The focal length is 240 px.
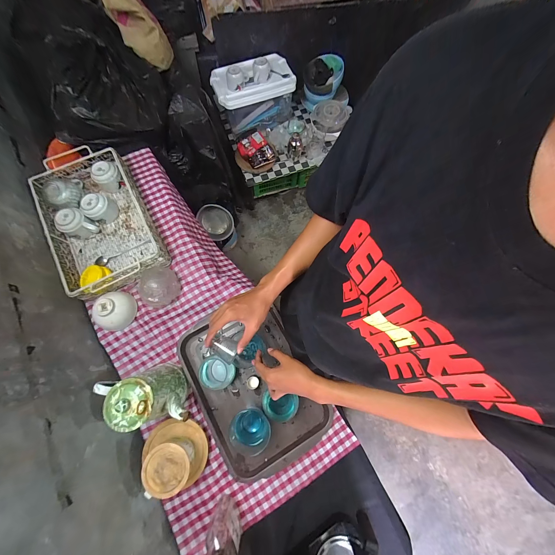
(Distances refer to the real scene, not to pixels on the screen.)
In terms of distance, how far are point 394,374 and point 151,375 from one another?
50.9 cm

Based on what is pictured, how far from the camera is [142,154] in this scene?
2.704 ft

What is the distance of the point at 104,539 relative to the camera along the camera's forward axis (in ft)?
1.417

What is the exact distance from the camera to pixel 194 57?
1.108m

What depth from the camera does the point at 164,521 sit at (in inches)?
22.59

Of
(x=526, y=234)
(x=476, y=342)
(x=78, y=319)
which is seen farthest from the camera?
(x=78, y=319)

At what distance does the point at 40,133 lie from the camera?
93.5cm

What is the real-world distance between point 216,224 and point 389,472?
63.95 inches

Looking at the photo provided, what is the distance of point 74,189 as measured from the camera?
717 millimetres

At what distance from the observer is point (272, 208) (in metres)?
1.690

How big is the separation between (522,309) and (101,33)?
1204 millimetres

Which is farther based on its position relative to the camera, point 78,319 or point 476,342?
point 78,319

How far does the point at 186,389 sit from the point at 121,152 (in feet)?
2.711

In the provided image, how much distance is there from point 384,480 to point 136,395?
4.499ft

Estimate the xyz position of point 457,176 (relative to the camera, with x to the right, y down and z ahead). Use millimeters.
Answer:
(128, -72, 171)

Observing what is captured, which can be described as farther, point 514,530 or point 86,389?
point 514,530

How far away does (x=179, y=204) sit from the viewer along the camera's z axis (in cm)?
81.4

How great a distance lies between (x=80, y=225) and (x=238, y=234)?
3.218 feet

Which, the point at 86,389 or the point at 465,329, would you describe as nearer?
the point at 465,329

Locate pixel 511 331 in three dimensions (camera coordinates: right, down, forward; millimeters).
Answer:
(165, 38, 170)

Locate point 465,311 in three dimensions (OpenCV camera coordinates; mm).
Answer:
(147, 27, 188)

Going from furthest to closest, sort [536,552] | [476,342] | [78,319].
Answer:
[536,552]
[78,319]
[476,342]

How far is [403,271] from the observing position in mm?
221
